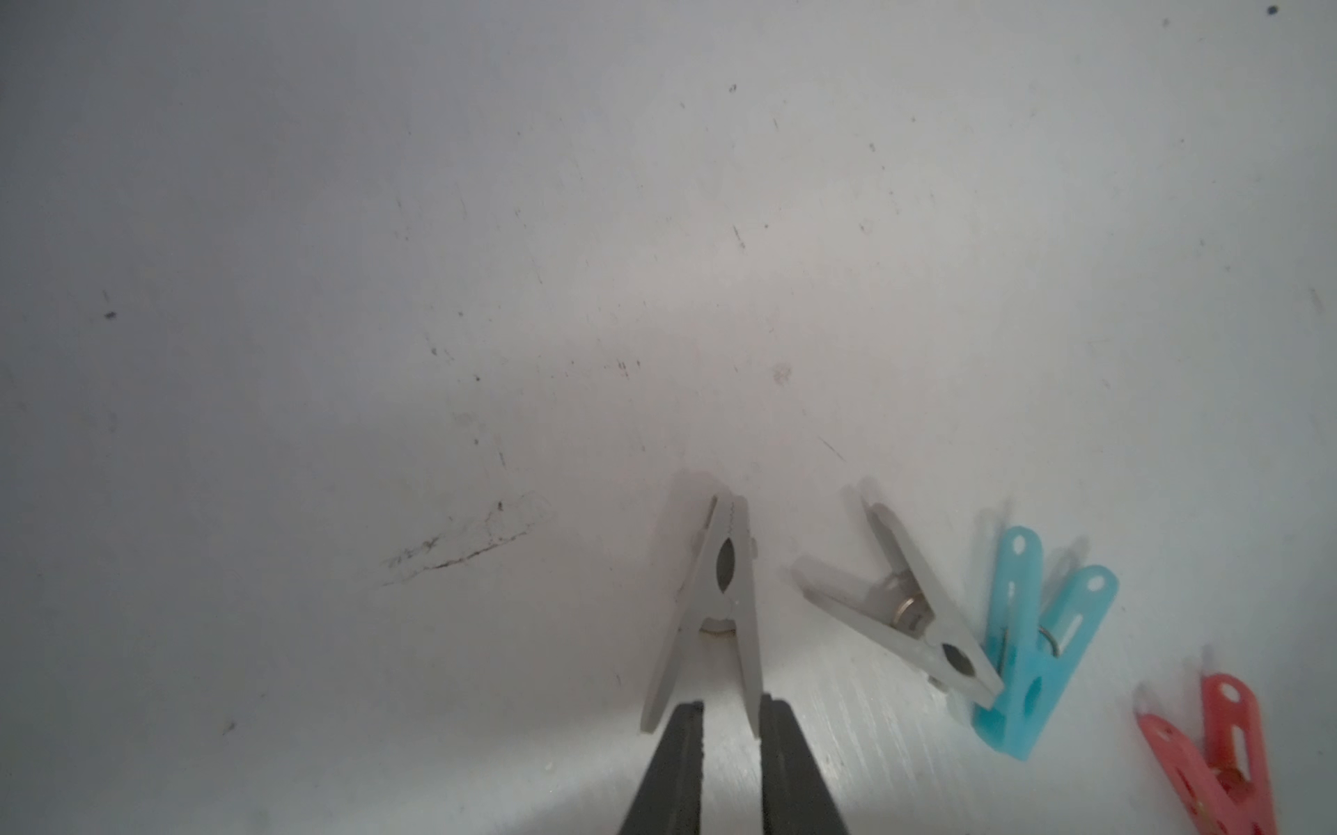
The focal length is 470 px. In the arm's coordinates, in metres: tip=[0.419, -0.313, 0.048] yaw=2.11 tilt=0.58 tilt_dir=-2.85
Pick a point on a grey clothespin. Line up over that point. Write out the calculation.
Grey clothespin: pixel (717, 601)
Spot straight below the gripper: (690, 662)
Gap right in the picture ≈ 0.006 m
Gap up in the picture ≈ 0.015 m
Picture right, in the arm's axes = (cos(yaw), sin(yaw)) = (cos(2.11), sin(2.11)) = (-0.513, 0.858)
Picture up, in the arm's axes = (-sin(yaw), cos(yaw)) = (-0.858, -0.513)
Move = gap right * picture right + gap up * picture up = 0.006 * (-0.513, 0.858) + 0.015 * (-0.858, -0.513) = (-0.016, -0.003) m
Goal = tip + move = (0.419, -0.313) + (-0.016, -0.003) = (0.403, -0.316) m
Length of the move = sqrt((-0.016)^2 + (-0.003)^2) = 0.016 m
Lined up already (within 0.02 m)? 0.016 < 0.02, so yes
